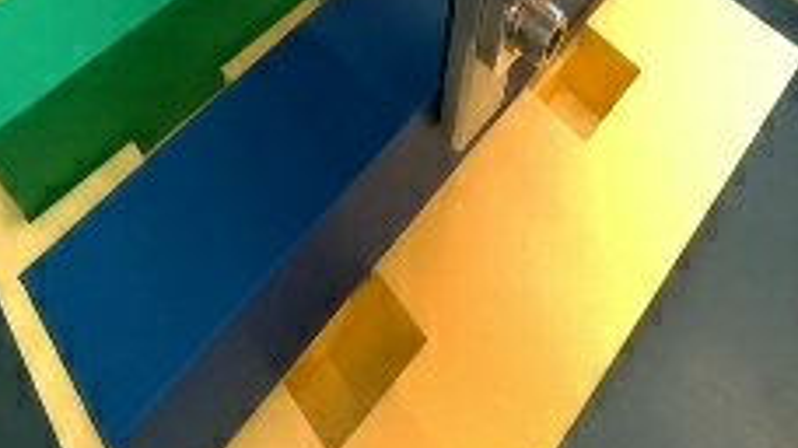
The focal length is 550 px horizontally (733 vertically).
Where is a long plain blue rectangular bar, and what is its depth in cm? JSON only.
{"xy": [180, 302], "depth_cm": 10.2}
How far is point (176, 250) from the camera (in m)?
0.107
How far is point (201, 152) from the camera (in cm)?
11.8
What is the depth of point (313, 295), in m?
0.125
